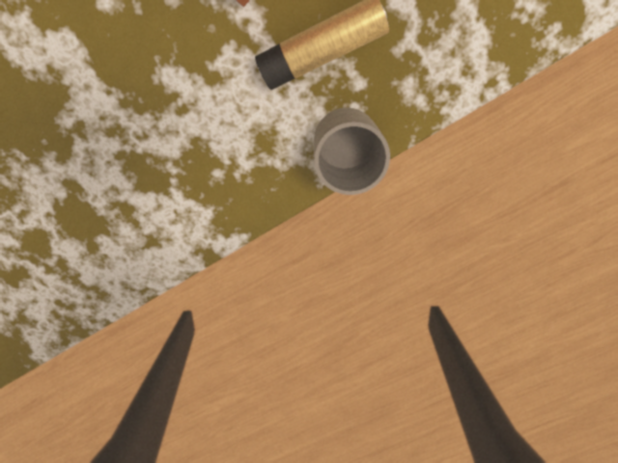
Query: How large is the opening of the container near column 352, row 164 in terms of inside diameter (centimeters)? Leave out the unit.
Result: 3.4
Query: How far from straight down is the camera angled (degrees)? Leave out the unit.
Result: 28
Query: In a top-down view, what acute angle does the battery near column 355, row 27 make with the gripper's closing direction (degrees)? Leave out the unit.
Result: 24
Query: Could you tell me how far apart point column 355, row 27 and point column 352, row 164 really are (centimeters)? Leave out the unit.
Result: 7.5
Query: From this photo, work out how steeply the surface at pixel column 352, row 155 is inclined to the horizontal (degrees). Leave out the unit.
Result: 0
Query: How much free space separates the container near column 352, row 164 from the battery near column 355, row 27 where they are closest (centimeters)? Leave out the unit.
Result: 2.5
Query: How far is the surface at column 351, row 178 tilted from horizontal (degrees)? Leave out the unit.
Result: 89
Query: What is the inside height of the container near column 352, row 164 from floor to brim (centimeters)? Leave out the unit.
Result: 3.3
